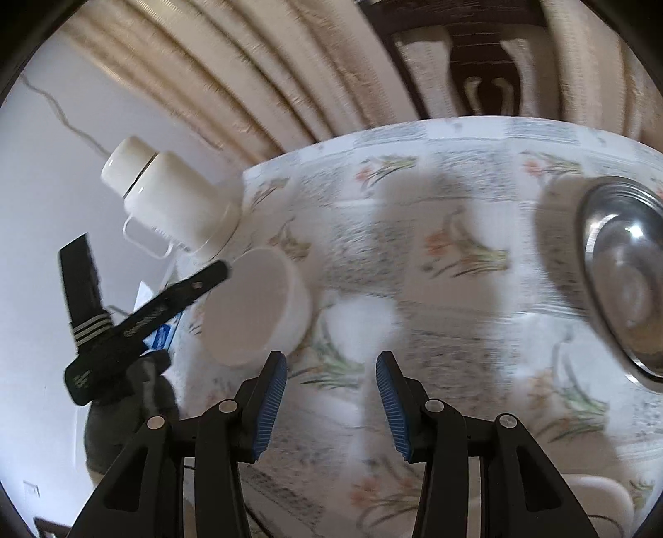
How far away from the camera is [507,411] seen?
12.6 centimetres

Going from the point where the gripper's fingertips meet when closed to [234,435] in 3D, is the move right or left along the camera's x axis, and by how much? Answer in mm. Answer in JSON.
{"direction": "left", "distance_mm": 32}

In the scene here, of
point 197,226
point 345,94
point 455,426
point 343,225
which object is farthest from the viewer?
point 345,94

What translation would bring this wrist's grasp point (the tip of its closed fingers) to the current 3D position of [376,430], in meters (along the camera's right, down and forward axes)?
(0.030, 0.065, 0.037)

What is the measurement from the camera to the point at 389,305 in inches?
8.07

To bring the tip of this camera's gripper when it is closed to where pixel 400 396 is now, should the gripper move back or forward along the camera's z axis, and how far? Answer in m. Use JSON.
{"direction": "back", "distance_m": 0.047}

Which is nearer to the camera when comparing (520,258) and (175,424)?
(175,424)

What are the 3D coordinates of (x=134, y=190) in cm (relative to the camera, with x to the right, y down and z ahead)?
(-29.9, -15.1, 27.3)

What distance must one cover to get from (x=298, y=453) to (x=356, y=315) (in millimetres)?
131

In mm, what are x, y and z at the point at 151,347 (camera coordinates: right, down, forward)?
(-298, 92, 334)

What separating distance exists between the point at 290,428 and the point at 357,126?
62.4cm

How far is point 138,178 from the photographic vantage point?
0.874 feet

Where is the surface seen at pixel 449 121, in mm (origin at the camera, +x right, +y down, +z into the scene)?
(143, -212, 242)

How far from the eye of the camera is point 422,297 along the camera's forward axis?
0.633ft

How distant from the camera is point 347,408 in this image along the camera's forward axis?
18.4cm

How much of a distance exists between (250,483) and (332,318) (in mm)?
187

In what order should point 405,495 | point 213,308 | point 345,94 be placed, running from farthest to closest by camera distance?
point 345,94 > point 213,308 > point 405,495

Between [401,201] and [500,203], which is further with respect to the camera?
[401,201]

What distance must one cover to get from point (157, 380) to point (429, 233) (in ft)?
0.896

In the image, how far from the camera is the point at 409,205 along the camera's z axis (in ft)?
0.781

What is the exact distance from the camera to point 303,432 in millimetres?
191

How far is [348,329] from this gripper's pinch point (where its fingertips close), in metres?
0.086

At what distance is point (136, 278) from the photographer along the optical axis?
0.755 m

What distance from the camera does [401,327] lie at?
19.1 centimetres

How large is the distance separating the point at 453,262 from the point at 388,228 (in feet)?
0.245

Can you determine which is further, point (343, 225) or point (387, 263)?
point (343, 225)

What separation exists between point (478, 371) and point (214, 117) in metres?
0.960
